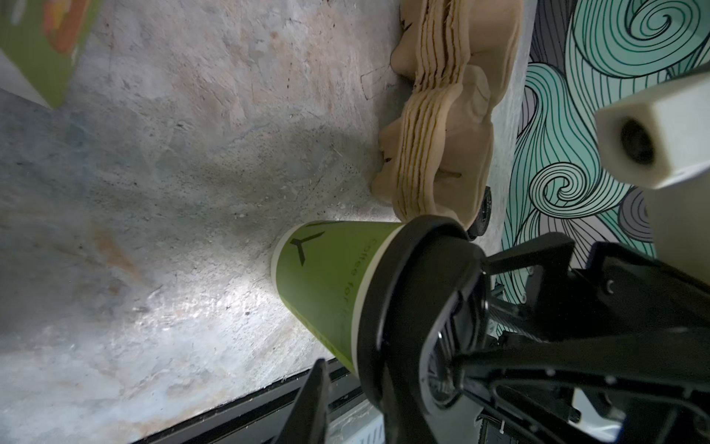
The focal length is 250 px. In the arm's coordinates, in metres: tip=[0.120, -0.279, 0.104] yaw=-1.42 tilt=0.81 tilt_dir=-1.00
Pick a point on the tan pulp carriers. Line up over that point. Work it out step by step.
Tan pulp carriers: pixel (442, 115)
Going straight down, the gripper lands at: (347, 372)
Error right in the picture ≈ 0.114 m
Error up in the picture ≈ 0.109 m
Picture right, in the arm's axes = (cos(yaw), sin(yaw)) = (cos(-1.42), sin(-1.42)) = (0.150, -0.989)
Picture up, in the arm's axes = (-sin(yaw), cos(yaw)) = (0.989, 0.150)
Move = error right × picture right + error up × picture up = 0.114 × (0.150, -0.989) + 0.109 × (0.989, 0.150) = (0.125, -0.096) m
Target = tip + move = (0.120, -0.279) + (0.125, -0.096) = (0.245, -0.375) m
Distance to move = √(0.125² + (-0.096)²) = 0.158 m
Lined up to begin with (within 0.02 m)? 0.158 ≥ 0.02, so no
